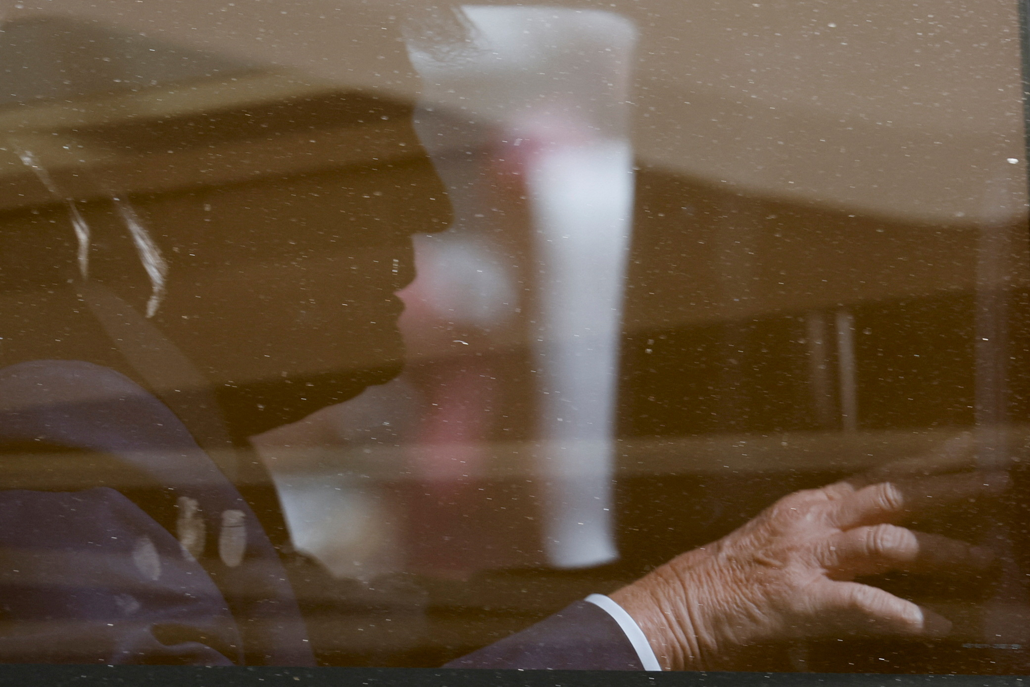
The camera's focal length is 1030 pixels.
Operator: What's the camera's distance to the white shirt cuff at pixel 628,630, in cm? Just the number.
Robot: 55.9
